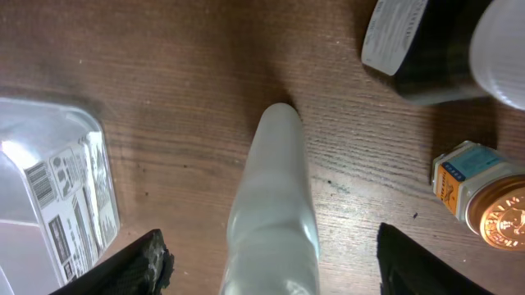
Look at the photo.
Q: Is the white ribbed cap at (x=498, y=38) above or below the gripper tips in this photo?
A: above
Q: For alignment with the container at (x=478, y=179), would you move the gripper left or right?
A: right
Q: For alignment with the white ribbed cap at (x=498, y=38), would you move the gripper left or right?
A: right
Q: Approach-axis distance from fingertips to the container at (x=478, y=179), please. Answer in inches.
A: 1.9 in
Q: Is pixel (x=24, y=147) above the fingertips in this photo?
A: yes
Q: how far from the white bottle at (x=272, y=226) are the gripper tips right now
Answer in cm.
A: 1.9 cm
